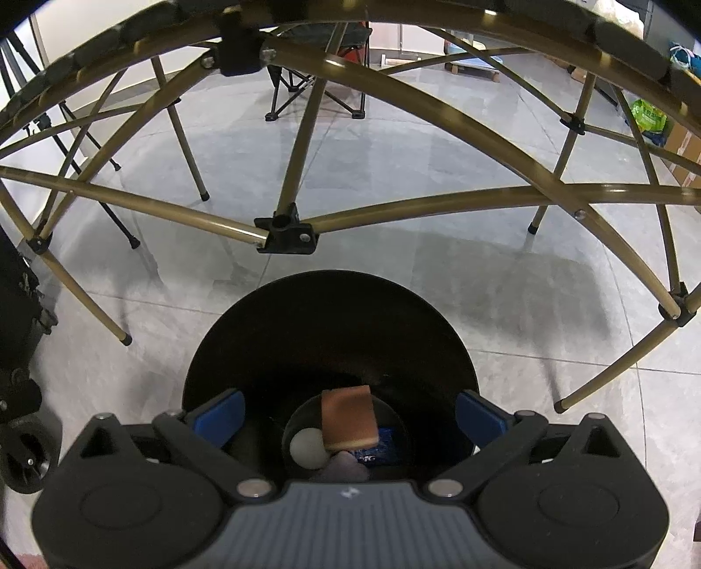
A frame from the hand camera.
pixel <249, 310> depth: 10.4 inches
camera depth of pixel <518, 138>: 36.0 inches
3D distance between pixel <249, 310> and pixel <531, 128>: 50.6 inches
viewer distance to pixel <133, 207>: 8.4 inches
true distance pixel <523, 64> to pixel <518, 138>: 67.5 inches
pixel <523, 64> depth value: 66.6 inches
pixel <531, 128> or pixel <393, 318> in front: pixel <393, 318>
